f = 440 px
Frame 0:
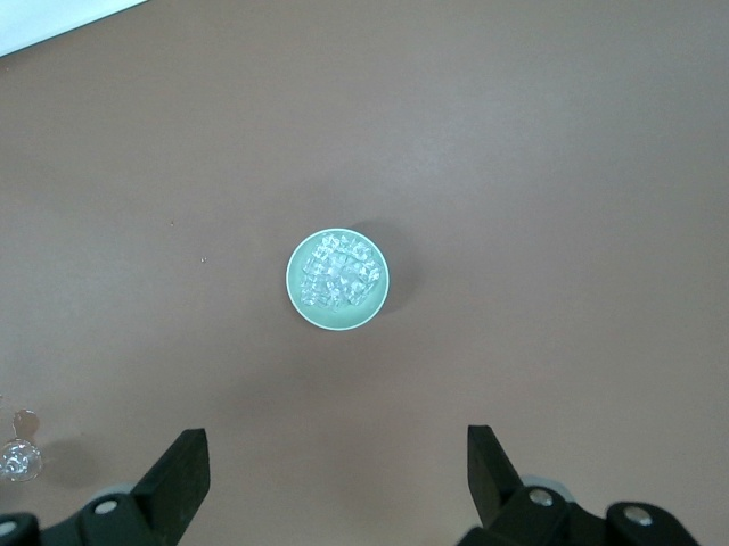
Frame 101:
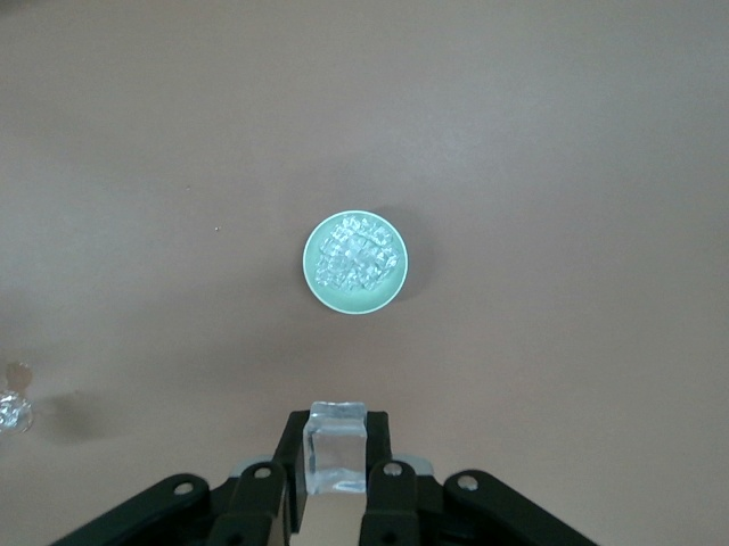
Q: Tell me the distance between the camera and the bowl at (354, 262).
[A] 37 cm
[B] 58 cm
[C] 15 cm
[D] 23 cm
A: B
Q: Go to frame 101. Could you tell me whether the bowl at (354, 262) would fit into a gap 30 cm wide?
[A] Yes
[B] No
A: A
